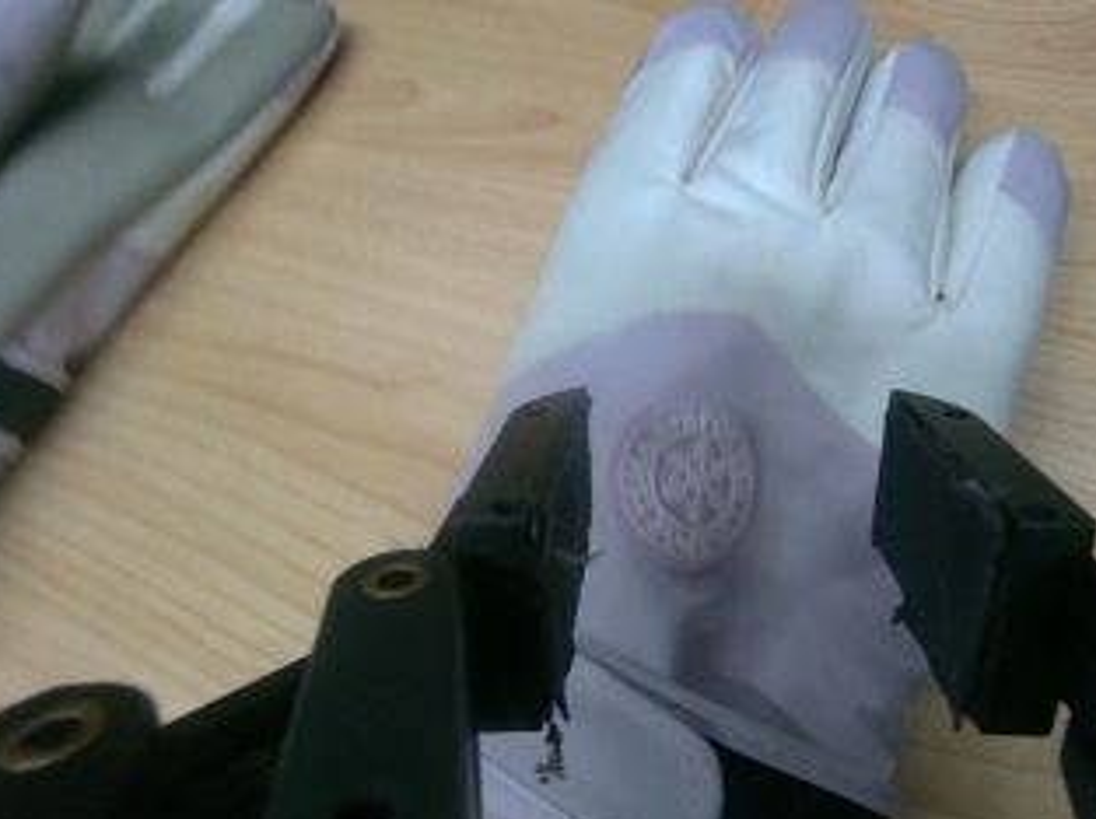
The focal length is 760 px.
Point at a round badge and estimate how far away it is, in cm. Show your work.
Position in the image: (684, 456)
Edge pixels: (621, 488), (754, 488)
Span in the image = 754 - 621 = 133 px
Real span ~ 2.1 cm
Depth = focal length * real span / span in the image = 760 * 2.1 / 133 = 12.0 cm
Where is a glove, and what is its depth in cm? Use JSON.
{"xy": [103, 110], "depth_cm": 21.6}
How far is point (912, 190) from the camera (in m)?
0.152
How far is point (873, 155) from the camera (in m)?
0.159
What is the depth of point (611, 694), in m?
0.102
